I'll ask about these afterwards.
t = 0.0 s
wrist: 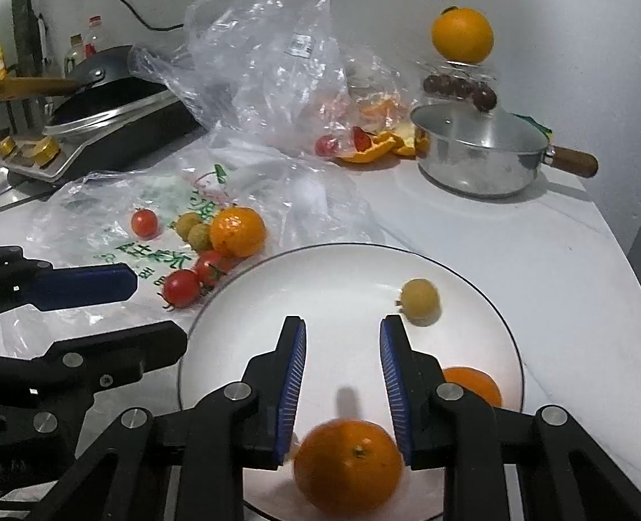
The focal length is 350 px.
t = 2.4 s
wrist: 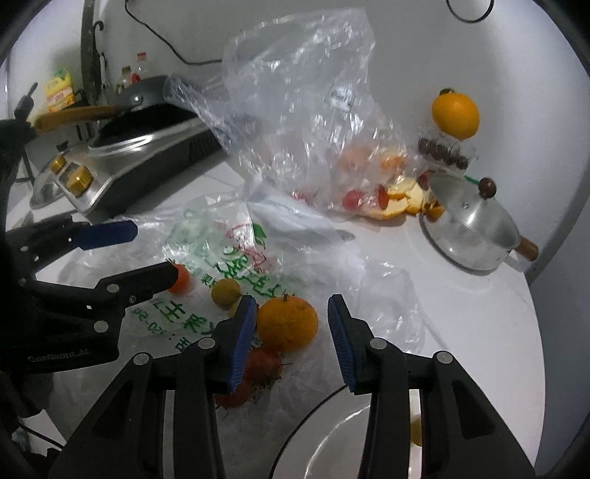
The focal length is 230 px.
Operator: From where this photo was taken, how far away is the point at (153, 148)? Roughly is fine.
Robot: Approximately 0.25 m.
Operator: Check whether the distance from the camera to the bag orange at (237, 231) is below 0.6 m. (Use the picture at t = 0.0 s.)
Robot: Yes.
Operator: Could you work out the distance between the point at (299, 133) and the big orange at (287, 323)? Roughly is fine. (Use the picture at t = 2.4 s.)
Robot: Approximately 0.21 m.
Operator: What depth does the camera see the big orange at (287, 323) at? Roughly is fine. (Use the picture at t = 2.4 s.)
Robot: Approximately 0.14 m.
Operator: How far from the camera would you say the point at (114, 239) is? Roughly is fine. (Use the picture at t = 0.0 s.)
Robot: Approximately 0.31 m.
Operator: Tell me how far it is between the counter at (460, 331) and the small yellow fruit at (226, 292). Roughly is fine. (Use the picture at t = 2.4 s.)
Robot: Approximately 0.24 m.
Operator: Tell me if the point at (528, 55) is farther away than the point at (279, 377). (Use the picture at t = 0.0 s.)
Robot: Yes.
